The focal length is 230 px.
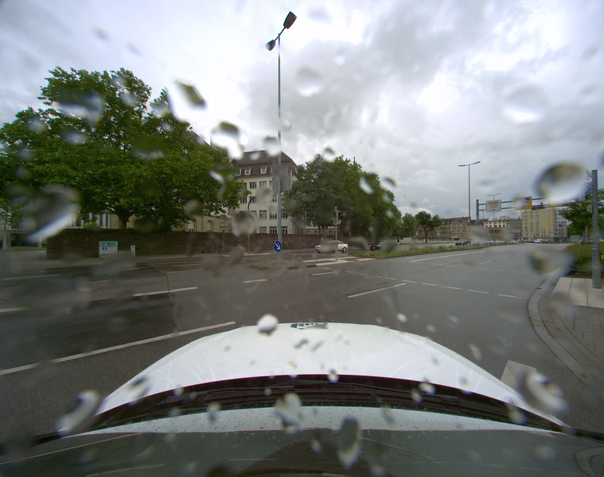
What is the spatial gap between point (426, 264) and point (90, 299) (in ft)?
46.2

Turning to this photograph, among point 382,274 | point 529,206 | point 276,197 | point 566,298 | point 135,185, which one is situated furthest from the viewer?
point 276,197

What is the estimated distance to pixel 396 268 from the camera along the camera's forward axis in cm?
1091

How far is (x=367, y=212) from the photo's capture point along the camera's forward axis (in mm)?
43434

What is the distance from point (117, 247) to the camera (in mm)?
19488

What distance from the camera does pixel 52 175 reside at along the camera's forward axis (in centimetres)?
1385

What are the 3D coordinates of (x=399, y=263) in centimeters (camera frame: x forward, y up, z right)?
(1322, -152, 547)

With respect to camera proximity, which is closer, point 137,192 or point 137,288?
point 137,288

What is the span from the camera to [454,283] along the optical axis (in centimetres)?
754

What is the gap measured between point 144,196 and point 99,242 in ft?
21.3

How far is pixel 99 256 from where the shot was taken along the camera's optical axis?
18.4 m

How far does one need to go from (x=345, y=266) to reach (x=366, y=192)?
37841 millimetres

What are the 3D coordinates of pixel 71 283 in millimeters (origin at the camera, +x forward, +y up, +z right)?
(6885, -1396, -7161)

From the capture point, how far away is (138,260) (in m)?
17.5

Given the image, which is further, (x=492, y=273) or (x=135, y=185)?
(x=135, y=185)

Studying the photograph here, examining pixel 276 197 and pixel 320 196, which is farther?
pixel 276 197

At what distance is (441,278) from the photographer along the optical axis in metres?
8.48

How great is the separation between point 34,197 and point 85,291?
21.7 meters

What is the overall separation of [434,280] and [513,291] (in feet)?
6.94

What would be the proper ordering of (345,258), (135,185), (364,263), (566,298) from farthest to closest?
1. (135,185)
2. (345,258)
3. (364,263)
4. (566,298)

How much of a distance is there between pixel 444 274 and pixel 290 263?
7053mm

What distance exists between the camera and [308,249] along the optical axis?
3385cm

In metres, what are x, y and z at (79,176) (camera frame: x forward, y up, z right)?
(14.52, 3.83, -14.58)
